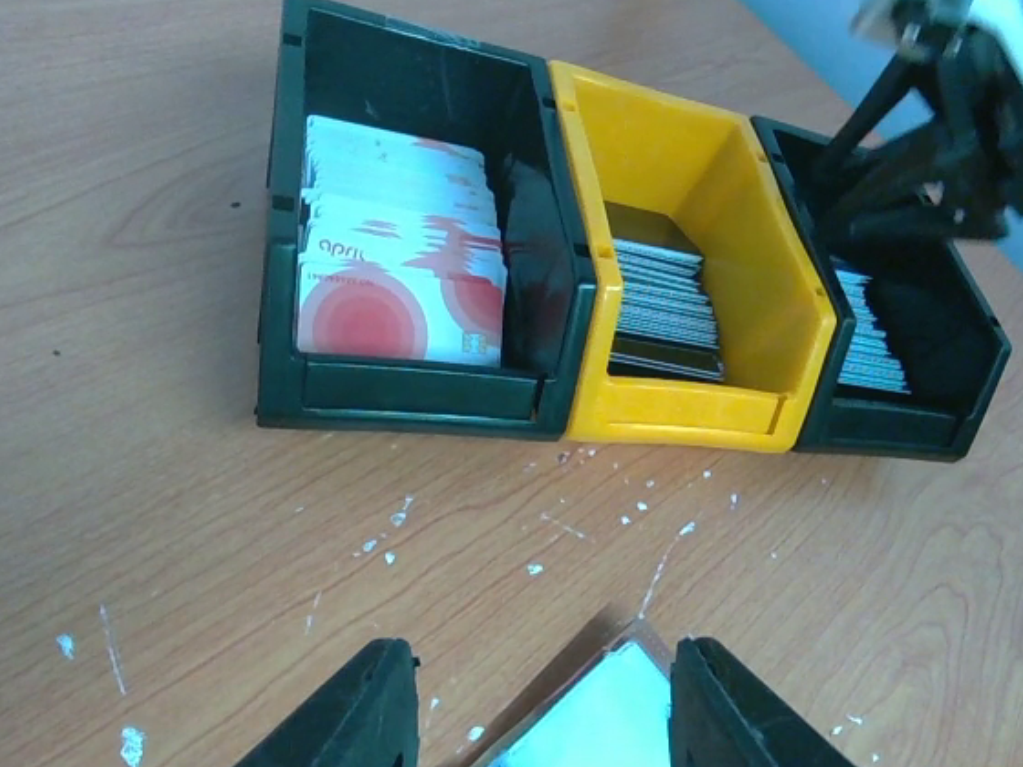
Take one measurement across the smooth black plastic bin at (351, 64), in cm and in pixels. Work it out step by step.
Physical size: about 12.0 cm
Edges: (270, 208), (583, 226)
Apparent size = sqrt((583 - 270)^2 + (226 - 208)^2) = 314 px
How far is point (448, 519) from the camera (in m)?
0.291
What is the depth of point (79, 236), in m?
0.292
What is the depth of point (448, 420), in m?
0.280
